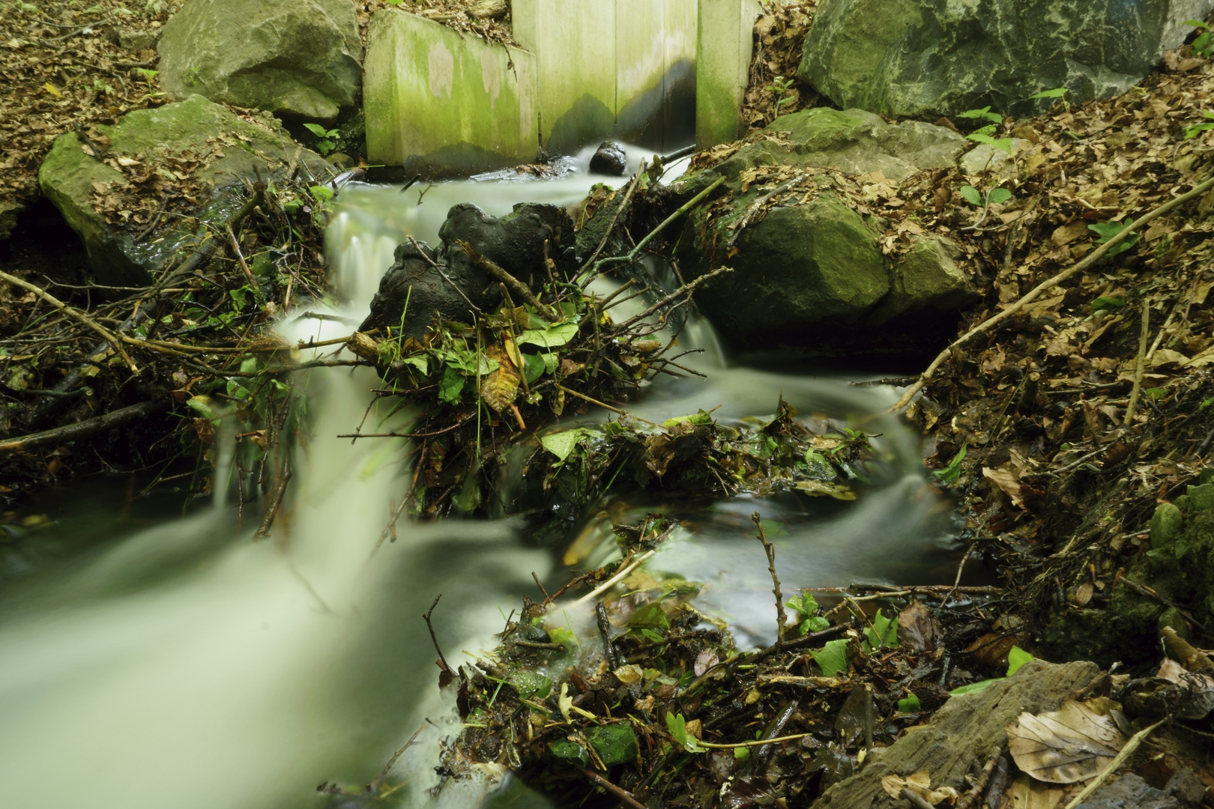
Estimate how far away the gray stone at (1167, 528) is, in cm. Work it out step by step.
Edges: (1166, 501), (1166, 547)
Physical span ≈ 13.4 cm
Span in pixels = 547 − 501 = 46 px
Focal length ≈ 630 px
Depth = focal length × physical span / span in pixels = 630 × 13.4 / 46 = 183.5 cm
